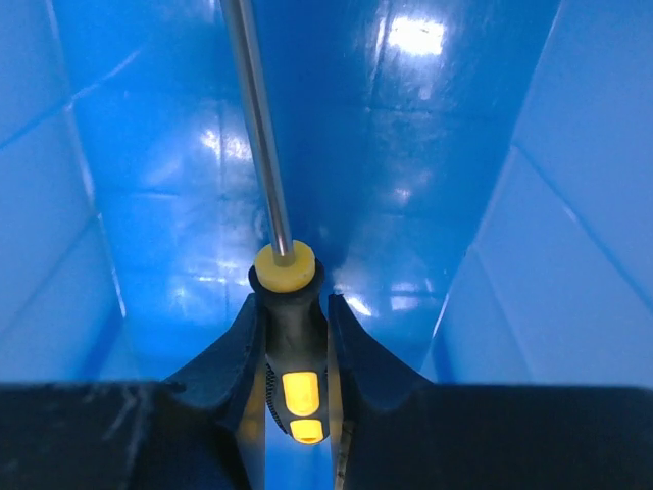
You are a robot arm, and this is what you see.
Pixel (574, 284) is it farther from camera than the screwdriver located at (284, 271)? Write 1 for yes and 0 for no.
0
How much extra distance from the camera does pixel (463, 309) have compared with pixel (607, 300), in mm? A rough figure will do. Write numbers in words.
Sixty-five millimetres
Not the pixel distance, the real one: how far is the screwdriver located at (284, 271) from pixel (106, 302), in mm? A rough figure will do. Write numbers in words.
Seventy-seven millimetres
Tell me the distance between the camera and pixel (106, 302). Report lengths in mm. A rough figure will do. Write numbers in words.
One hundred fifty-seven millimetres
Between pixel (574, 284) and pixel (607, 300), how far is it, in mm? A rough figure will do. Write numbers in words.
Eleven millimetres
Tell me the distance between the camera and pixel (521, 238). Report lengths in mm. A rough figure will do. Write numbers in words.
One hundred twenty-five millimetres
